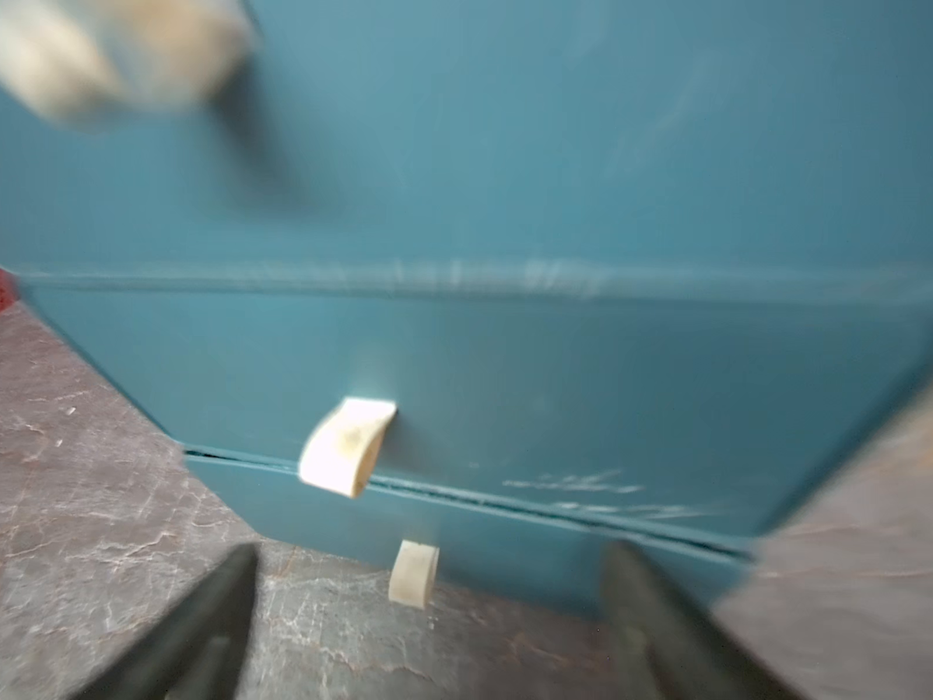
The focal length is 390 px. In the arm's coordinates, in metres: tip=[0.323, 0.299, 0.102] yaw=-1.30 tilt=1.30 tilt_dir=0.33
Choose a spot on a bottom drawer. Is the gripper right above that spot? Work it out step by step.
Bottom drawer: at (519, 555)
Where the gripper would land: (473, 657)
Offset right in the picture ≈ 0.022 m
Offset up in the picture ≈ 0.017 m
Picture right, in the arm's axes = (cos(yaw), sin(yaw)) = (cos(-1.30), sin(-1.30)) = (0.267, -0.964)
Picture up, in the arm's axes = (-sin(yaw), cos(yaw)) = (0.964, 0.267)
Move = offset right × picture right + offset up × picture up = 0.022 × (0.267, -0.964) + 0.017 × (0.964, 0.267) = (0.022, -0.017) m
Target = tip + move = (0.323, 0.299) + (0.022, -0.017) = (0.345, 0.282) m
Length of the move = √(0.022² + (-0.017)²) = 0.028 m
Lined up (within 0.02 m)? 0.028 ≥ 0.02, so no
